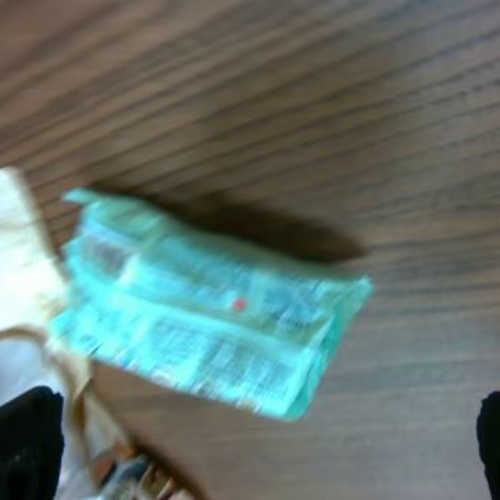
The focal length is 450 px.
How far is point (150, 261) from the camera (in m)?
0.176
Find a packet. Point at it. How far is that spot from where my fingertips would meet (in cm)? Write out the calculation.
Where the fingertips would meet: at (279, 413), depth ≈ 9.5 cm
Packet: at (218, 317), depth ≈ 18.4 cm
Forward = object depth - fingertip depth = 18.4 - 9.5 = 8.9 cm
Right of the fingertips ≈ -2.5 cm
Down from the fingertips ≈ -0.6 cm
Distance = √(forward² + right² + down²) = √(8.9² + (-2.5)² + (-0.6)²) = 9.3 cm
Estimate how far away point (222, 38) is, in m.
0.167
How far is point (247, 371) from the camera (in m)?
0.189
